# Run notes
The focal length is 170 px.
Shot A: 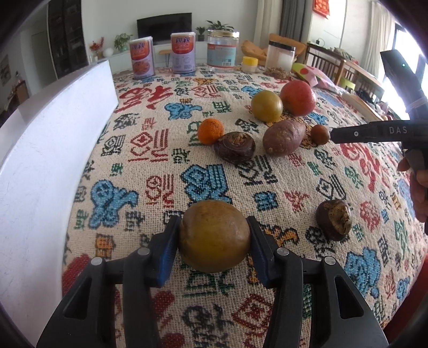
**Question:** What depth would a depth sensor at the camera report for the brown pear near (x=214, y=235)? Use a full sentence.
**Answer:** Along the camera's viewing axis, the brown pear near (x=214, y=235) is 0.09 m out.

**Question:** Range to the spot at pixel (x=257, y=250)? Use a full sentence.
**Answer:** The camera's distance to the spot at pixel (x=257, y=250) comes out to 0.08 m.

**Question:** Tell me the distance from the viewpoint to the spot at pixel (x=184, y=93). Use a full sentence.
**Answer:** The depth at the spot at pixel (x=184, y=93) is 0.29 m.

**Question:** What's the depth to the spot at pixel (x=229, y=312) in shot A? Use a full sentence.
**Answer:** The distance from the camera to the spot at pixel (x=229, y=312) in shot A is 0.09 m.

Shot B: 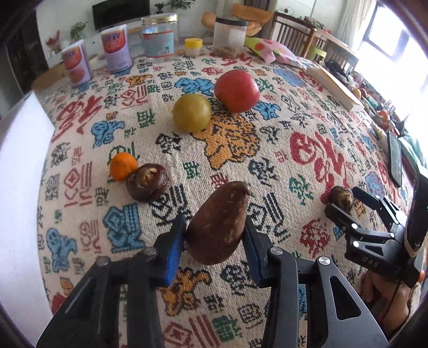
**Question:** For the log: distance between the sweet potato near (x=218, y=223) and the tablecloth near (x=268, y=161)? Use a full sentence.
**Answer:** The direct distance between the sweet potato near (x=218, y=223) and the tablecloth near (x=268, y=161) works out to 0.14 m.

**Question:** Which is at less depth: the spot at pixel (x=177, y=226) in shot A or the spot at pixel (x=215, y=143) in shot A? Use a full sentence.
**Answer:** Looking at the spot at pixel (x=177, y=226) in shot A and the spot at pixel (x=215, y=143) in shot A, what sits nearer the lens is the spot at pixel (x=177, y=226) in shot A.

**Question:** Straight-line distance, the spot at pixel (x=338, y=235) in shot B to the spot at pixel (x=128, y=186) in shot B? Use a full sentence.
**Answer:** In the real scene, the spot at pixel (x=338, y=235) in shot B and the spot at pixel (x=128, y=186) in shot B are separated by 0.26 m, point to point.

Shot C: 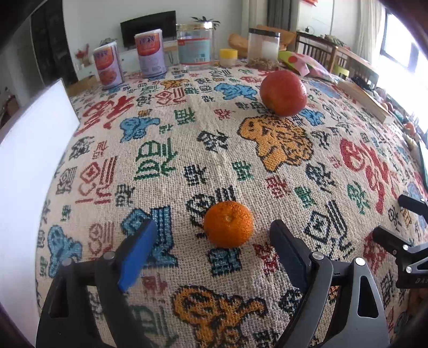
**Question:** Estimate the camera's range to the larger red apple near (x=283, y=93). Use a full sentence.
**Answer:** The distance between the lens and the larger red apple near (x=283, y=93) is 0.17 m.

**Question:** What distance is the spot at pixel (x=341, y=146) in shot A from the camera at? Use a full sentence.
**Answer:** Along the camera's viewing axis, the spot at pixel (x=341, y=146) in shot A is 0.22 m out.

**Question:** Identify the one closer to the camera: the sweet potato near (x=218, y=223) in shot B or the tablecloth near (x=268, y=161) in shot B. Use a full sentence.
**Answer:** Between the sweet potato near (x=218, y=223) in shot B and the tablecloth near (x=268, y=161) in shot B, the lens is nearest to the sweet potato.

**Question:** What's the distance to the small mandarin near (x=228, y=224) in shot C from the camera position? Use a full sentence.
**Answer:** Looking through the camera, the small mandarin near (x=228, y=224) in shot C is about 0.10 m away.

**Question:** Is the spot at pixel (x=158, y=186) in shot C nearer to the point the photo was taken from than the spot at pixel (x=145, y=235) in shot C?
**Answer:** No.

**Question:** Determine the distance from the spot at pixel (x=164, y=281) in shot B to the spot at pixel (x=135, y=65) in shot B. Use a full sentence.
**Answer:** Measured point to point, the spot at pixel (x=164, y=281) in shot B and the spot at pixel (x=135, y=65) in shot B are 0.44 m apart.

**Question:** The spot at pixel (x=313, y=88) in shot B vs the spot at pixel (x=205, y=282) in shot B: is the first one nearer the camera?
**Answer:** No.

